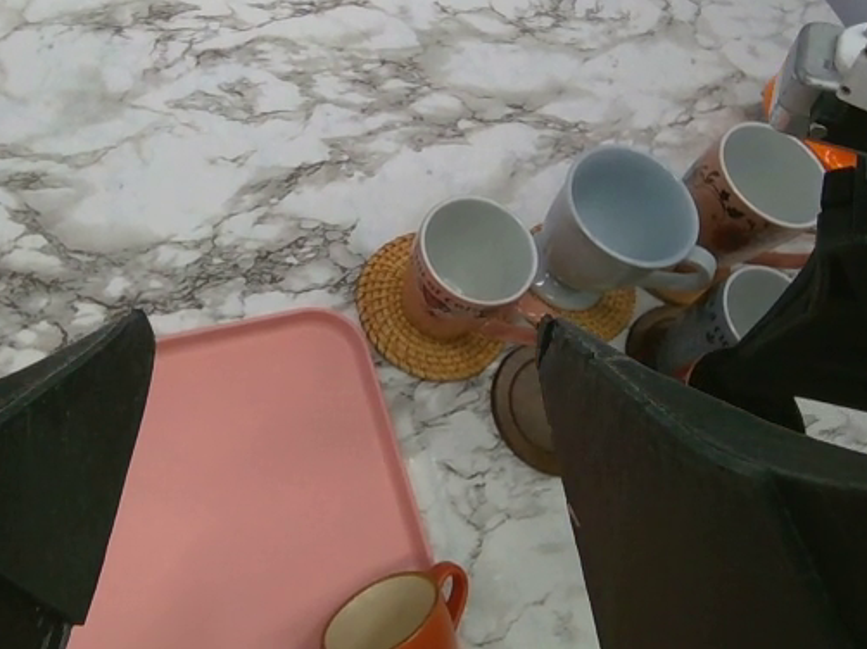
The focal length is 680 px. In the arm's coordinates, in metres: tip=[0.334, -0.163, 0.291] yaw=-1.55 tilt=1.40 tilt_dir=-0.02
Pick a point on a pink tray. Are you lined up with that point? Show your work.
Pink tray: at (266, 508)
Where the gripper would land if lowered straight down: (262, 516)
Offset right in the picture ~ 0.002 m
Offset up in the picture ~ 0.005 m
Picture right, in the arm's axes = (cos(yaw), sin(yaw)) = (cos(-1.55), sin(-1.55)) = (0.021, -1.000)
Picture up, in the arm's axes = (-sin(yaw), cos(yaw)) = (1.000, 0.021)
Move = offset right * picture right + offset up * picture up = 0.002 * (0.021, -1.000) + 0.005 * (1.000, 0.021) = (0.005, -0.002) m
Goal = tip + move = (0.334, -0.163) + (0.005, -0.002) = (0.339, -0.165) m
Distance to move = sqrt(0.005**2 + (-0.002)**2) = 0.005 m
Lined up (within 0.02 m)? 0.005 < 0.02, so yes
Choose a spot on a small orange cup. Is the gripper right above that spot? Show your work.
Small orange cup: at (399, 617)
Where the gripper would land if lowered straight down: (262, 516)
Offset right in the picture ~ 0.070 m
Offset up in the picture ~ -0.050 m
Picture right, in the arm's axes = (cos(yaw), sin(yaw)) = (cos(-1.55), sin(-1.55)) = (0.021, -1.000)
Picture up, in the arm's axes = (-sin(yaw), cos(yaw)) = (1.000, 0.021)
Move = offset right * picture right + offset up * picture up = 0.070 * (0.021, -1.000) + (-0.050) * (1.000, 0.021) = (-0.049, -0.071) m
Goal = tip + move = (0.334, -0.163) + (-0.049, -0.071) = (0.285, -0.234) m
Distance to move = sqrt((-0.049)**2 + (-0.071)**2) = 0.086 m
Lined up (within 0.02 m)? 0.086 >= 0.02, so no
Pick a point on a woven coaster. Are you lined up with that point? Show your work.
Woven coaster: at (427, 358)
Where the gripper would land if lowered straight down: (262, 516)
Offset right in the picture ~ 0.098 m
Offset up in the picture ~ 0.099 m
Picture right, in the arm's axes = (cos(yaw), sin(yaw)) = (cos(-1.55), sin(-1.55)) = (0.021, -1.000)
Picture up, in the arm's axes = (-sin(yaw), cos(yaw)) = (1.000, 0.021)
Move = offset right * picture right + offset up * picture up = 0.098 * (0.021, -1.000) + 0.099 * (1.000, 0.021) = (0.101, -0.096) m
Goal = tip + move = (0.334, -0.163) + (0.101, -0.096) = (0.435, -0.259) m
Distance to move = sqrt(0.101**2 + (-0.096)**2) = 0.139 m
Lined up (within 0.02 m)? 0.139 >= 0.02, so no
